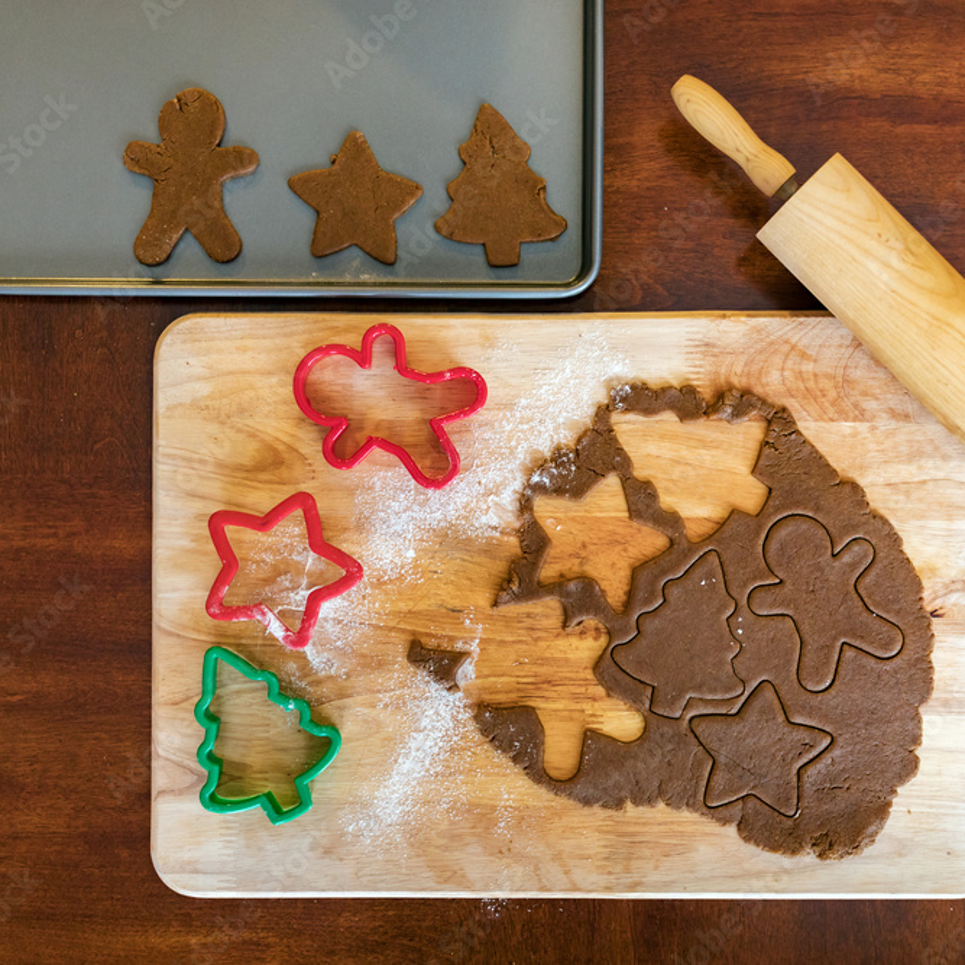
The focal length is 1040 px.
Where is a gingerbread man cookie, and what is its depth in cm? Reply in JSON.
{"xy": [188, 178], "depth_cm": 61.8}
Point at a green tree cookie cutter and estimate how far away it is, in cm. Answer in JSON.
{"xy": [214, 731], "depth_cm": 58.8}
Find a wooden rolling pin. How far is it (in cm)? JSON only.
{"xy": [951, 350], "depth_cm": 56.2}
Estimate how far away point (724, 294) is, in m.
0.624
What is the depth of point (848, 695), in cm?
60.4
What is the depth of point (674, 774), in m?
0.605
